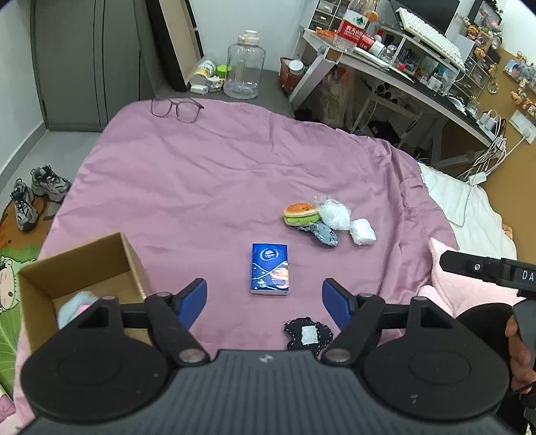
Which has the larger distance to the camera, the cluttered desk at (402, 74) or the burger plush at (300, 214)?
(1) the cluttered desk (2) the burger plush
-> 1
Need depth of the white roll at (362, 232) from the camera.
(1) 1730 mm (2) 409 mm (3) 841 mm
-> 2
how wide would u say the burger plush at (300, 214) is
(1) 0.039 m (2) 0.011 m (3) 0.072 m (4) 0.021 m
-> 1
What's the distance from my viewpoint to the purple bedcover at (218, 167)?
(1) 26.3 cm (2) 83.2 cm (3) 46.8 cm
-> 3
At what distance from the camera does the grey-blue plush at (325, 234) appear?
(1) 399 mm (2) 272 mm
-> 1
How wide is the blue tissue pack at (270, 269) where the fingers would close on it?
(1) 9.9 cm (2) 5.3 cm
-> 2
